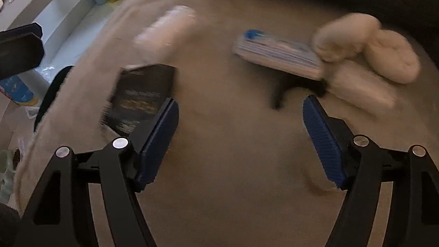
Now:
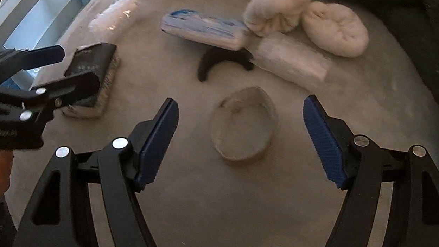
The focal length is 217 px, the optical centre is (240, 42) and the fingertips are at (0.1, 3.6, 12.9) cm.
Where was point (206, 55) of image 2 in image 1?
[281, 83]
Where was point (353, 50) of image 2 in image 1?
[409, 78]
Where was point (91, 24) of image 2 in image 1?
[138, 40]
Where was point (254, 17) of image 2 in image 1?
[326, 43]
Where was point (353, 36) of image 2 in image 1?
[409, 64]
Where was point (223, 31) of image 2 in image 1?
[306, 59]
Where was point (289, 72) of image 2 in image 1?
[364, 101]
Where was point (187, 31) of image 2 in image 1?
[268, 58]
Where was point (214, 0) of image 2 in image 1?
[272, 19]
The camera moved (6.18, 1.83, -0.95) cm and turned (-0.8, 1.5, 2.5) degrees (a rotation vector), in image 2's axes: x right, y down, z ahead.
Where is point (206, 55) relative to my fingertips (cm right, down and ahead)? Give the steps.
In image 1: (281, 83)
Lens distortion: small
Without the rotation = (281, 83) rotated by (0.8, -1.5, -2.5) degrees = (277, 78)
Disparity in x = 277 - 206 = 71 px
Pixels from centre = 277 - 240 = 37 px
Depth = (focal length · move right - pixels from centre · move ahead) / disparity = (217 · 6.18 - 37 · (-0.95)) / 71 = (1341.06 - (-35.15)) / 71 = 1376.21 / 71 = 19.4 cm
Right of the camera = (x - centre x) · depth / focal length = (206 - 240) · 19.4 / 217 = -3.0 cm
Down from the camera = (y - centre y) · depth / focal length = (55 - 42) · 19.4 / 217 = 1.2 cm
From the fingertips = (right, down, depth) - fingertips = (-3.0, 1.2, 19.4) - (0.1, 3.6, 12.9) = (-3.1, -2.4, 6.5) cm
Between the fingers? no
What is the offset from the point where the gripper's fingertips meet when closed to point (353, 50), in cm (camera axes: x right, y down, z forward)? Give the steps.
In image 1: (409, 78)
Lens distortion: too large to triangulate
Depth ≈ 18.0 cm
Right of the camera ≈ 10.3 cm
Down from the camera ≈ 0.8 cm
From the fingertips = (right, down, depth) - fingertips = (10.3, 0.8, 18.0) - (0.1, 3.6, 12.9) = (10.2, -2.8, 5.1) cm
Between the fingers? no
